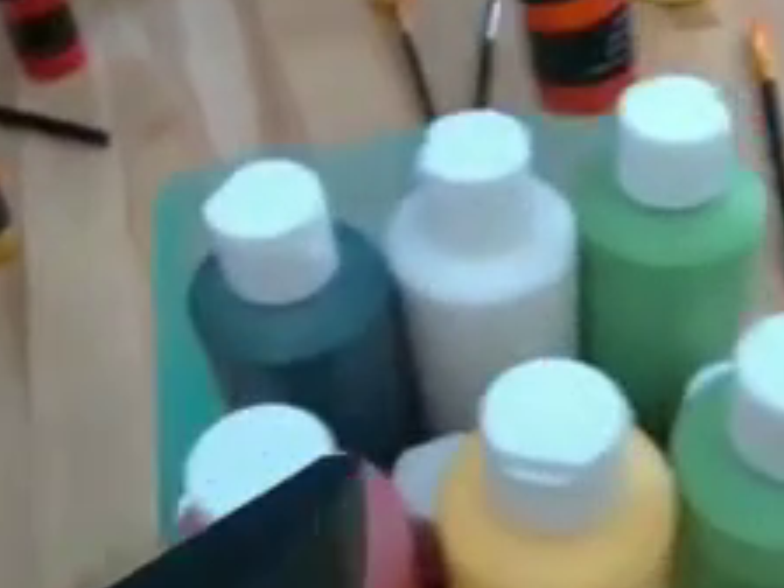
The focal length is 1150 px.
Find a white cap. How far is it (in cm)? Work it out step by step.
Position in the image: (267, 218)
Endpoints: (252, 166), (290, 301)
Size in the image = sqrt((290 - 252)**2 + (301 - 166)**2) = 140 px
Physical size ~ 3.2 cm
Distance from the camera = focal length * physical size / size in the image = 1150 * 3.2 / 140 = 26.3 cm
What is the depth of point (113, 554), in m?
0.39
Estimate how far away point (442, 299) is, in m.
0.28
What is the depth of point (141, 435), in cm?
42.1
